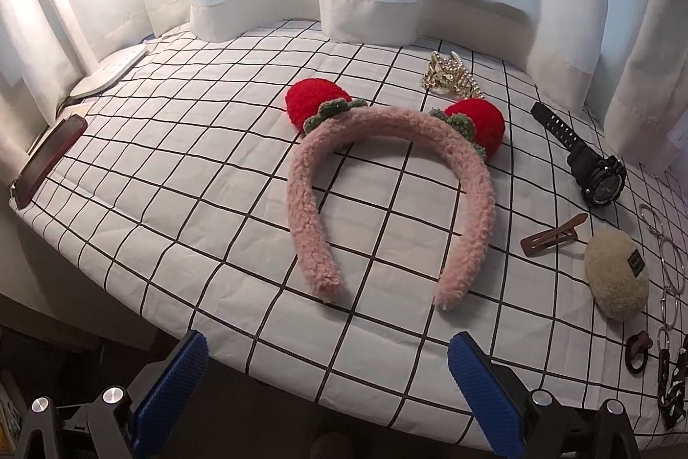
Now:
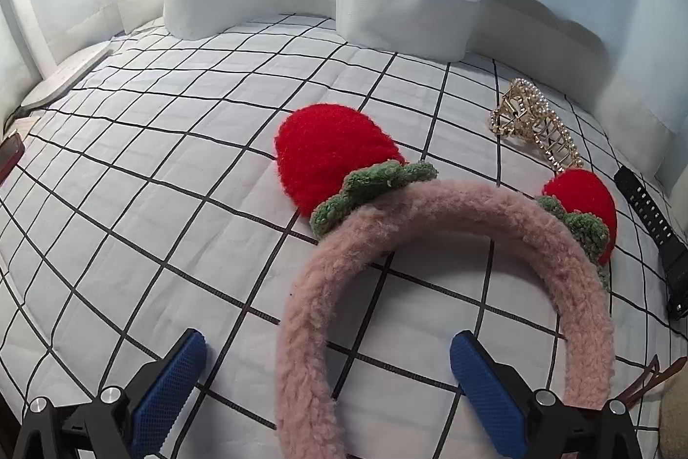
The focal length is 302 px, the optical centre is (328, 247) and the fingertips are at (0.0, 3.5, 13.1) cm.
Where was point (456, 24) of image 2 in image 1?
[402, 20]
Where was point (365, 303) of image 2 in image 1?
[334, 169]
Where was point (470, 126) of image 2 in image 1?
[407, 85]
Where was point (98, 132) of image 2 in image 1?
[160, 106]
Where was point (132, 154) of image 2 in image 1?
[193, 115]
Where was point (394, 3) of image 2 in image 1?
[357, 10]
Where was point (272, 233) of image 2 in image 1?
[285, 144]
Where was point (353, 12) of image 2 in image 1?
[331, 19]
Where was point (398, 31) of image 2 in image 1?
[362, 29]
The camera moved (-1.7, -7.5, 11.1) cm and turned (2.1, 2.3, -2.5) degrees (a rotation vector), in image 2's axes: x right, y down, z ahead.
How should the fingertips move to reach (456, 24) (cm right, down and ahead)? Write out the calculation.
Match in image 1: (402, 20)
Lens distortion: too large to triangulate
Depth by eye: about 18.8 cm
Right of the camera: about 10.9 cm
Down from the camera: about -19.1 cm
From the fingertips = (right, down, depth) - fingertips = (10.9, -19.1, 18.8) - (0.0, 3.5, 13.1) = (10.9, -22.6, 5.7) cm
Between the fingers? no
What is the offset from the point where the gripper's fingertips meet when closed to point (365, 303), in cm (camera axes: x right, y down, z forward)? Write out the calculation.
Match in image 1: (334, 169)
Lens distortion: small
With the camera's turn undone = (334, 169) rotated by (-2.1, -2.3, 2.5) degrees = (325, 181)
Disparity in y = 181 - 303 = -122 px
Pixels from centre = 181 - 247 = -66 px
Depth = (focal length * move down - pixels from centre * move ahead) / disparity = (302 * (-7.5) - (-66) * 11.1) / (-122) = (-2265 - (-732.6)) / (-122) = -1532.4 / (-122) = 12.6 cm
Right of the camera = (x - centre x) * depth / focal length = (365 - 328) * 12.6 / 302 = 1.5 cm
Down from the camera = (y - centre y) * depth / focal length = (303 - 247) * 12.6 / 302 = 2.3 cm
From the fingertips = (right, down, depth) - fingertips = (1.5, 2.3, 12.6) - (0.0, 3.5, 13.1) = (1.5, -1.2, -0.5) cm
Between the fingers? maybe
